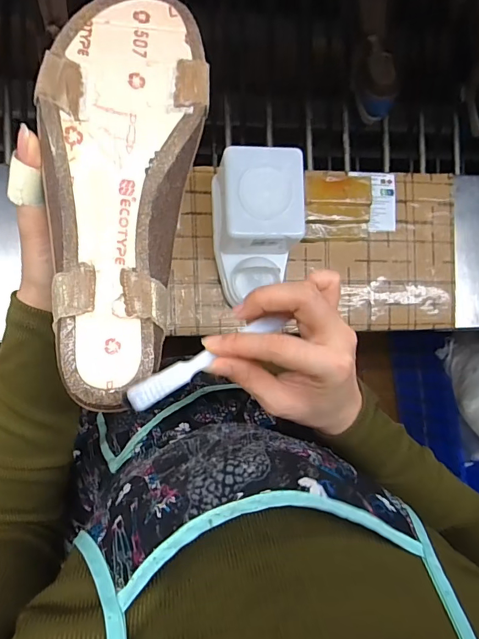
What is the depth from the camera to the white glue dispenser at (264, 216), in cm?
54.5
